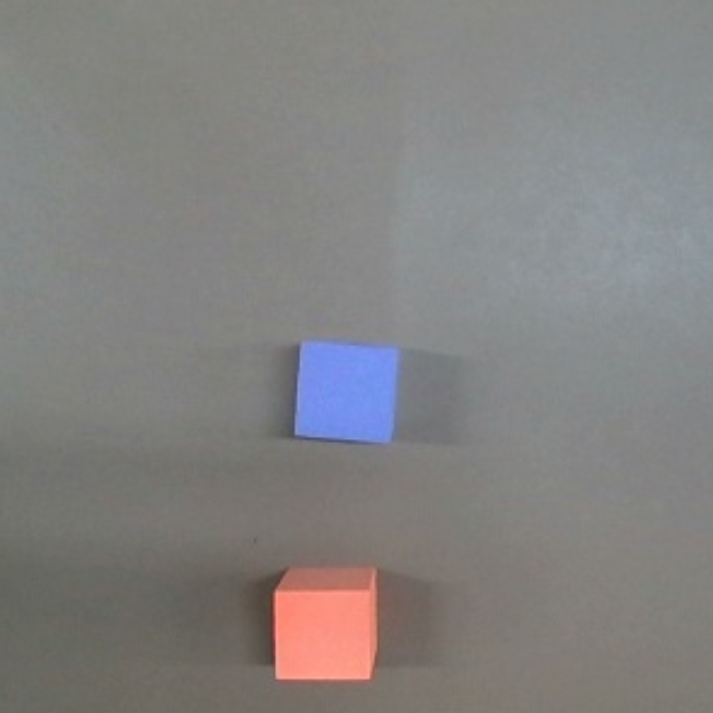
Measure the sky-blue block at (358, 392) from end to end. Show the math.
Actual size ~ 6.3 cm
Edges: (297, 388), (396, 395)
Apparent size = sqrt((396 - 297)**2 + (395 - 388)**2) = 99 px
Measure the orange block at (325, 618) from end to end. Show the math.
Actual size ~ 7.4 cm
Edges: (325, 569), (325, 680)
Apparent size = 680 - 569 = 111 px
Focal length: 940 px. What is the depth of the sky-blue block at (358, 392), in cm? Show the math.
Distance = focal length * actual size / apparent size = 940 * 6.3 / 99 = 59.8 cm
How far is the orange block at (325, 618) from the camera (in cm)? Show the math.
Distance = focal length * actual size / apparent size = 940 * 7.4 / 111 = 62.7 cm
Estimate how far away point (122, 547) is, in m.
0.67
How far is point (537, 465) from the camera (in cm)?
66.2
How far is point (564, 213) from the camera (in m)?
0.64
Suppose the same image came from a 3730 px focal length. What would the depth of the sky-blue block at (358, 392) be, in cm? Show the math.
Distance = focal length * actual size / apparent size = 3730 * 6.3 / 99 = 237.4 cm
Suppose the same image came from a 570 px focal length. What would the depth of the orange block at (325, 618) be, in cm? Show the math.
Distance = focal length * actual size / apparent size = 570 * 7.4 / 111 = 38.0 cm
